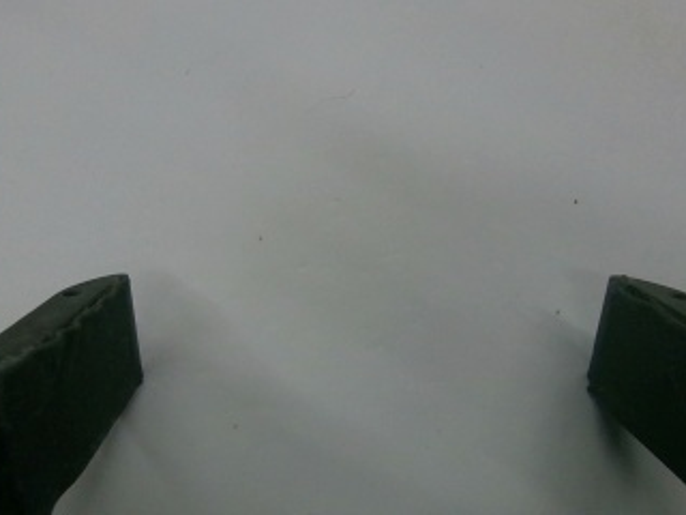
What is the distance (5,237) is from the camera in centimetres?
11.5

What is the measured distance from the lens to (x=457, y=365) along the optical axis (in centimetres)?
10.8

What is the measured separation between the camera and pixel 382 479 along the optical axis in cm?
10.0

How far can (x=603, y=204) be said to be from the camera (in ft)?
0.40

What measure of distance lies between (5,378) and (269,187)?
7.7 cm

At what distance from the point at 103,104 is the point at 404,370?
4.32 inches

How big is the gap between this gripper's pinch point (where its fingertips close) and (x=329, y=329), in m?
0.01

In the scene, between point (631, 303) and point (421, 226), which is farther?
point (421, 226)

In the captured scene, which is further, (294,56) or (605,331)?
(294,56)

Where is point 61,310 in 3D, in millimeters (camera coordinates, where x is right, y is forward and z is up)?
(-44, 71, -8)

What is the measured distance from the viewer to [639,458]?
9.4cm

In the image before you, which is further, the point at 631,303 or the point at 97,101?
the point at 97,101

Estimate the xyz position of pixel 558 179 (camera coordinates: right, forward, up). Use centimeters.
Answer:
(5.6, 12.5, 2.1)

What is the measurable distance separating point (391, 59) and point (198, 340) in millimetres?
95

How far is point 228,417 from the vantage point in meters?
0.10

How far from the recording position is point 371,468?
3.95 inches

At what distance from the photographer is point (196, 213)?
4.68 inches

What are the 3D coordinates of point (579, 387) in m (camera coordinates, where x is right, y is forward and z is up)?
(0.054, 0.108, -0.029)

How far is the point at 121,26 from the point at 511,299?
13.8 cm

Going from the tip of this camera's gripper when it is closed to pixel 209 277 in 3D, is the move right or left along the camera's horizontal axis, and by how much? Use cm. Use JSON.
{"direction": "left", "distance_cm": 3.6}

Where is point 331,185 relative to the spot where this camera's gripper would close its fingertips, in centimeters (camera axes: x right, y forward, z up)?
(-0.6, 1.0, 2.5)

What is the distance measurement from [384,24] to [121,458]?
0.445 feet

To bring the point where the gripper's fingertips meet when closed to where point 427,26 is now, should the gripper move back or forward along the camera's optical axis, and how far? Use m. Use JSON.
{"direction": "forward", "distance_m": 0.027}

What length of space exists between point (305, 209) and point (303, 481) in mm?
64

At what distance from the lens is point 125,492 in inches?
3.83
